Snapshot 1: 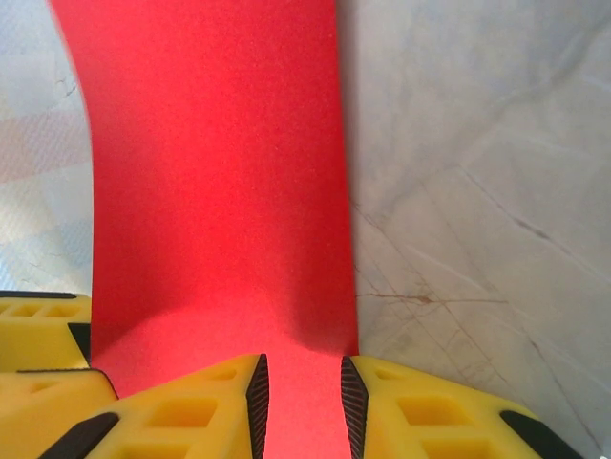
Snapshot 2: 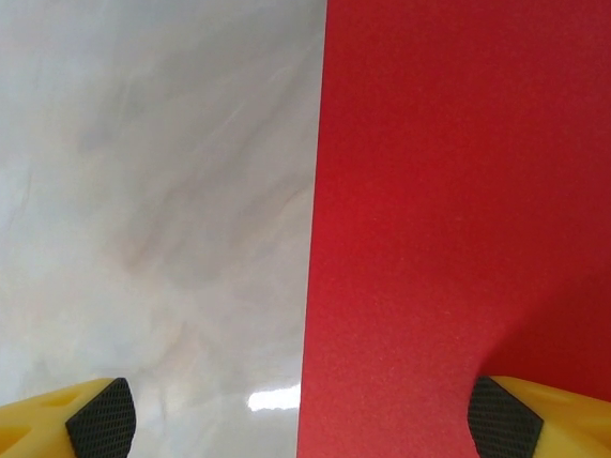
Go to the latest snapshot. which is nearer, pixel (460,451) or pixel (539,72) pixel (539,72)
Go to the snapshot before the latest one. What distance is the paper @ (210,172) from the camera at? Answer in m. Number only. 0.091
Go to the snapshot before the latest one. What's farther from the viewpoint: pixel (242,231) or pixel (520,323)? pixel (242,231)
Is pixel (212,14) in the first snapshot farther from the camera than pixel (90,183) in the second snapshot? no
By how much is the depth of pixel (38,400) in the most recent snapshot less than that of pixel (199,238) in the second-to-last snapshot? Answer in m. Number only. 0.026
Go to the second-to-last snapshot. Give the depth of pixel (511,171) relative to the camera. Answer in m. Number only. 0.055
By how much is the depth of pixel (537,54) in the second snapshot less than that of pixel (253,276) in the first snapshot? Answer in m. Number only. 0.026
